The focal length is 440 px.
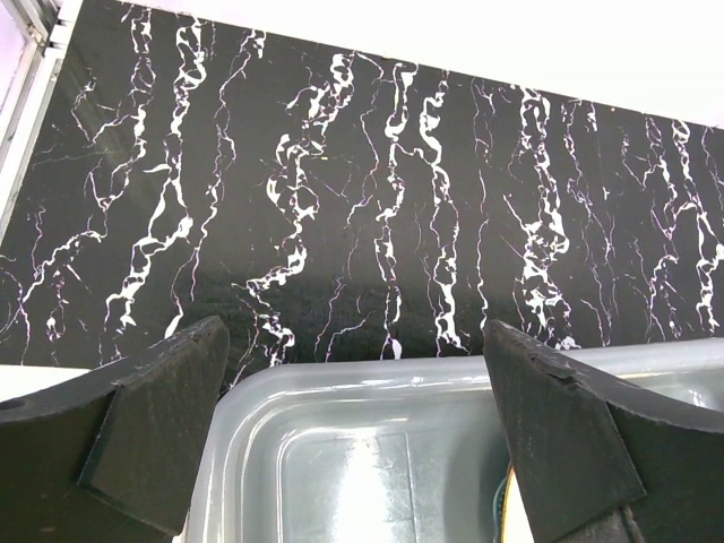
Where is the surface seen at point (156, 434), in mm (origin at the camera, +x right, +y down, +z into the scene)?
(-46, 35, 97)

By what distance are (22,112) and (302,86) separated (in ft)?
0.874

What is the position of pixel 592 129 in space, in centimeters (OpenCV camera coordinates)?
(28.3, -18.1, 54.2)

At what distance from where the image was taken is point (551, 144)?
521 mm

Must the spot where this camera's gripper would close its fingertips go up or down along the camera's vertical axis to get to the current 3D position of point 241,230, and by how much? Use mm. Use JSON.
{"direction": "up", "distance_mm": 62}

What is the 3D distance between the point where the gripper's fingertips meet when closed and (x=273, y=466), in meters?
0.247

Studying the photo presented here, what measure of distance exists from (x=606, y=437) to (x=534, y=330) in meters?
0.388

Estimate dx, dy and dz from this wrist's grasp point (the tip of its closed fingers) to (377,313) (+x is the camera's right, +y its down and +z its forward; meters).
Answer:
(0.015, 0.017, 0.266)

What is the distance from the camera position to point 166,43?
1.489 feet

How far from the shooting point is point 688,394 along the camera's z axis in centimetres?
43.9

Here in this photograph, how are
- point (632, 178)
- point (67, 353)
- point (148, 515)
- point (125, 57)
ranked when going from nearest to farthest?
point (148, 515)
point (67, 353)
point (125, 57)
point (632, 178)

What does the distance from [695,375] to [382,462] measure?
0.243 metres

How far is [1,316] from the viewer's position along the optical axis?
350mm

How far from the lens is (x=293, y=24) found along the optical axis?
480 millimetres

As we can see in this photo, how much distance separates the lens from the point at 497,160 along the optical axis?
0.498 meters

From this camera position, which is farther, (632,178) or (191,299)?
(632,178)

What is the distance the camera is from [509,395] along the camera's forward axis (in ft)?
0.417

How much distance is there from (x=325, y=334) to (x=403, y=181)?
0.182 m

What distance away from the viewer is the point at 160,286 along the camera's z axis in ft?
1.252

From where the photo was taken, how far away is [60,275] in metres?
0.368

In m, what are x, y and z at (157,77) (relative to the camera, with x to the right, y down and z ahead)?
(-0.207, -0.200, 0.440)

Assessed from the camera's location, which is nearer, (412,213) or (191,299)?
(191,299)

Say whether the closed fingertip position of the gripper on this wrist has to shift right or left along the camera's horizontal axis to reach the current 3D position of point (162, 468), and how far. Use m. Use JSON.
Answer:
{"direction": "left", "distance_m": 0.044}

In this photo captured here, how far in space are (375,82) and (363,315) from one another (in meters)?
0.268

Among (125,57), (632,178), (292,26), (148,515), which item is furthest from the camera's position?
(632,178)

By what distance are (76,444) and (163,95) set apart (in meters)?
0.448

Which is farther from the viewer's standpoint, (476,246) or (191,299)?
(476,246)
